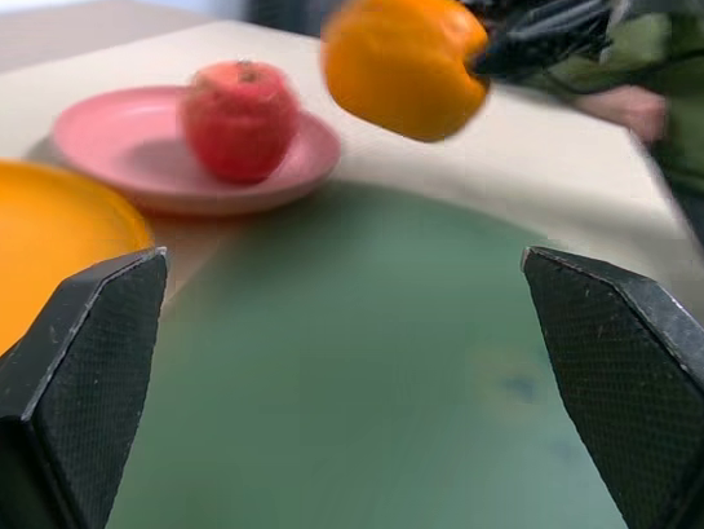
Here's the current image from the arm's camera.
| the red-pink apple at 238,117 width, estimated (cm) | 7.2 |
